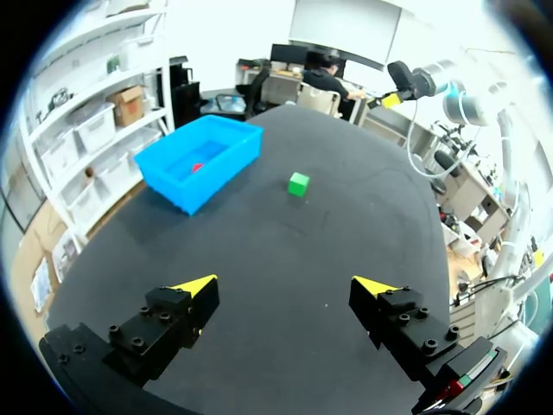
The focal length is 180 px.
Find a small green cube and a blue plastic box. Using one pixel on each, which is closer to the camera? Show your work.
Small green cube: pixel (298, 183), depth ~ 32.5 cm
Blue plastic box: pixel (219, 143), depth ~ 42.4 cm
Comparison: 32.5 < 42.4
Closer: small green cube
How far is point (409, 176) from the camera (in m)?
0.505
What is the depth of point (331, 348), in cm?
17.4
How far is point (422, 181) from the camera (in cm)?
51.6
